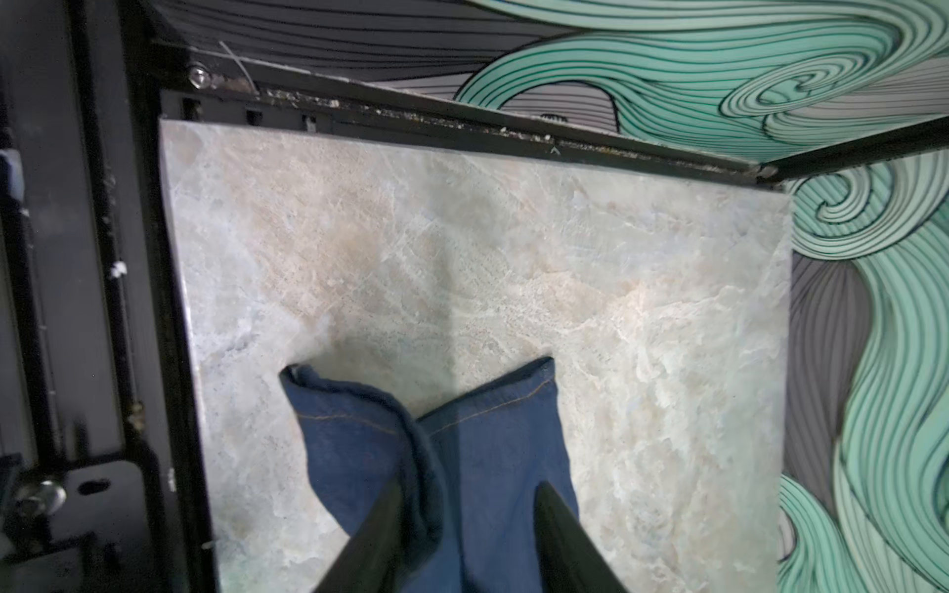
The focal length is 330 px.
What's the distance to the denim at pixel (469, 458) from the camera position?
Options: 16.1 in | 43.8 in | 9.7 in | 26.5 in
9.7 in
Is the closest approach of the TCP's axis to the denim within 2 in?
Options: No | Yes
No
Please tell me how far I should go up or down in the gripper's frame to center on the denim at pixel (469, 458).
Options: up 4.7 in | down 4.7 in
down 4.7 in
